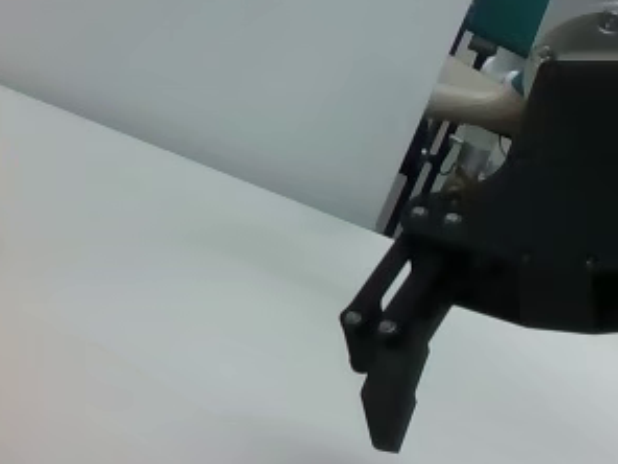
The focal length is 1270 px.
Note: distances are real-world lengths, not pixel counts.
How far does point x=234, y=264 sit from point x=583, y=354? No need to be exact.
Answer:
about 21 cm
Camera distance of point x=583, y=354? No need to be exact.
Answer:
about 73 cm
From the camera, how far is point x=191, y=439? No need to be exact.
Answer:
about 48 cm
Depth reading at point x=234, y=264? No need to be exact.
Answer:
about 67 cm
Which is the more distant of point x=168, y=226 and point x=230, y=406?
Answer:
point x=168, y=226
